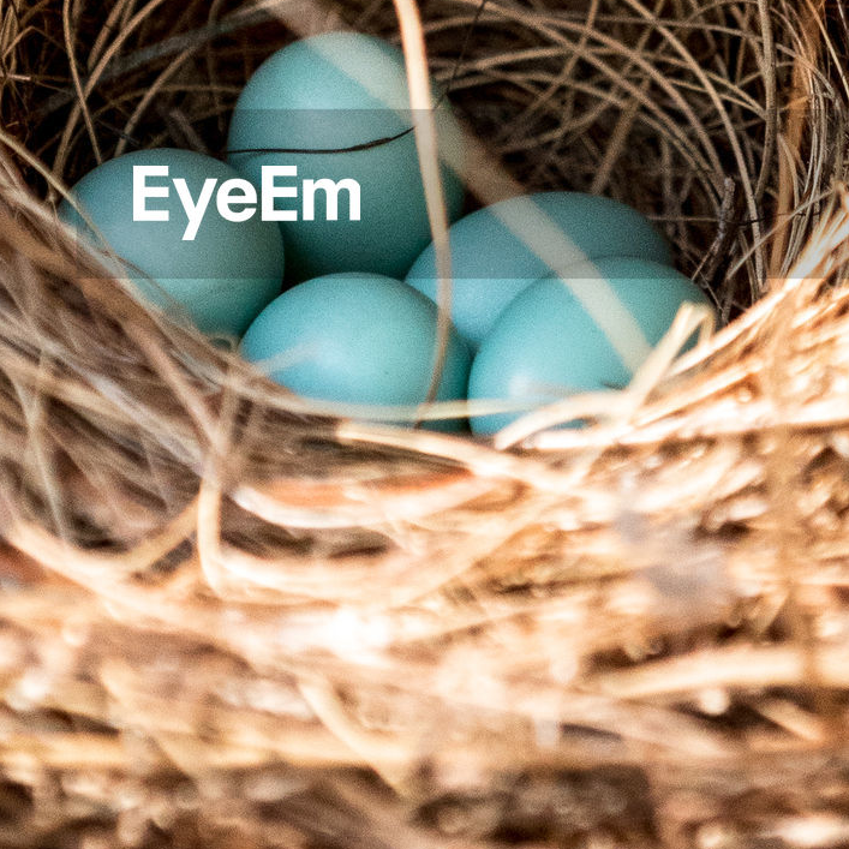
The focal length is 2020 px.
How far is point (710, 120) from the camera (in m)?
0.18
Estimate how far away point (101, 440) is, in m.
0.14
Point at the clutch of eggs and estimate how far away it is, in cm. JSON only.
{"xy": [378, 253], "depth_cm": 17.9}
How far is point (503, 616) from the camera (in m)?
0.13
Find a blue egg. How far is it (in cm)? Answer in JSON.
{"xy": [514, 257], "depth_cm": 17.0}
